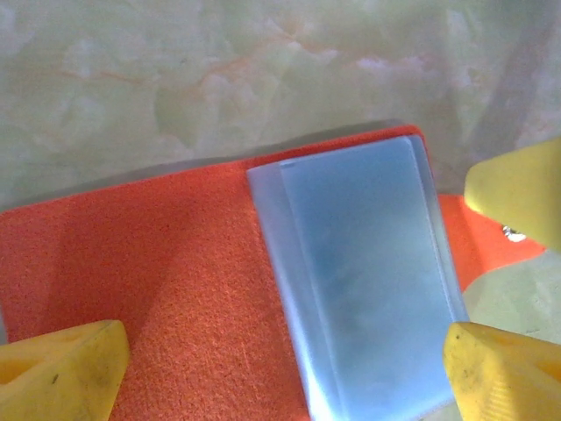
in the picture how much farther away the spot at x=79, y=315 is than the spot at x=70, y=405
0.024 metres

in the picture how much farther away the spot at x=302, y=129 is than the spot at x=34, y=67
0.030 metres

how far away is the spot at x=433, y=204 from the camera in this shot
0.129 metres

